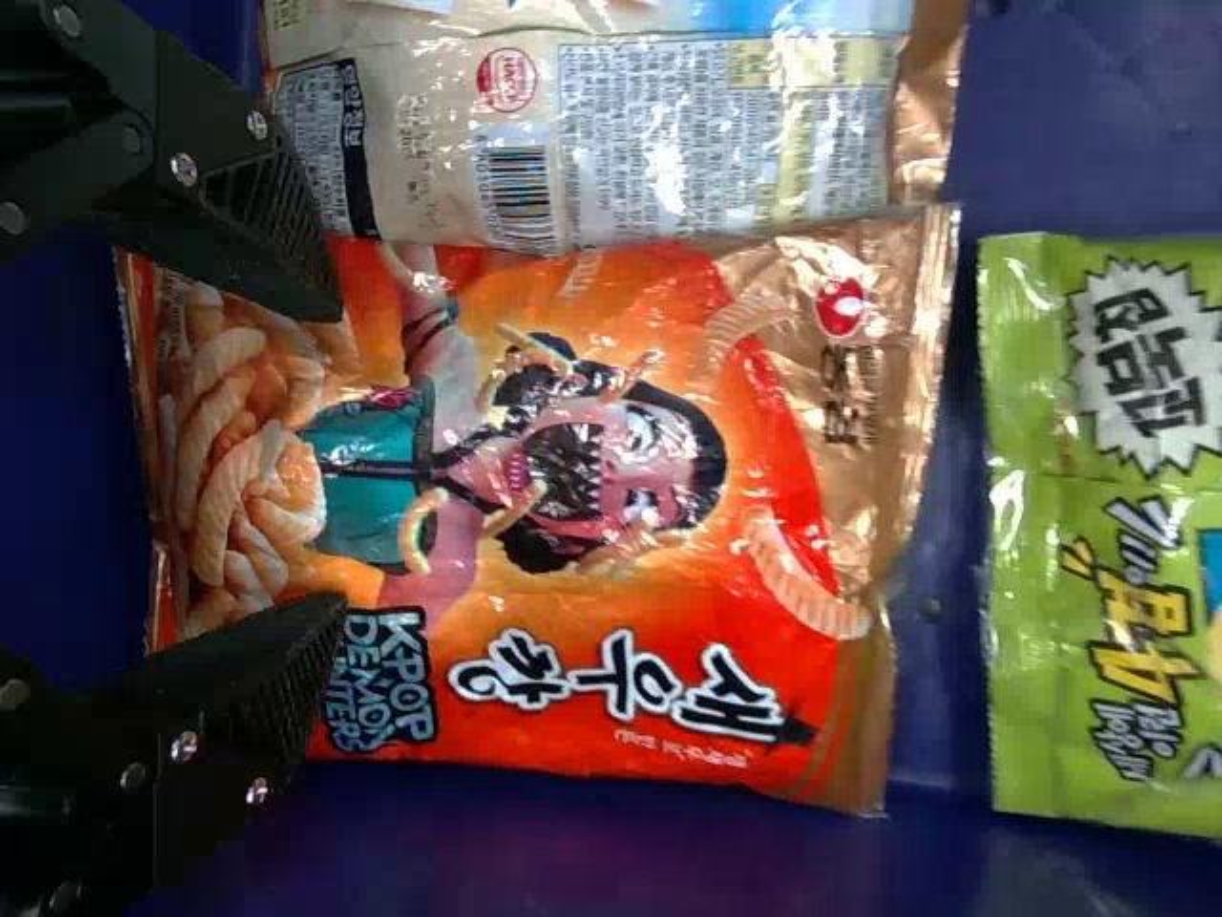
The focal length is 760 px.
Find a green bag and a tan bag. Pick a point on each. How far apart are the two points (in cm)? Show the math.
Green bag: pixel (1100, 535), depth ≈ 19.8 cm
Tan bag: pixel (650, 146), depth ≈ 18.7 cm
Gap in the image plane ≈ 15.5 cm
Depth gap = 19.8 − 18.7 = 1.1 cm
Total distance = √(gap in the image plane² + depth gap²) = √(15.5² + 1.1²) = 15.5 cm
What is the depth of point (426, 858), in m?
0.20
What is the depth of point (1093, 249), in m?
0.20
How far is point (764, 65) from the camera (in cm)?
18.1
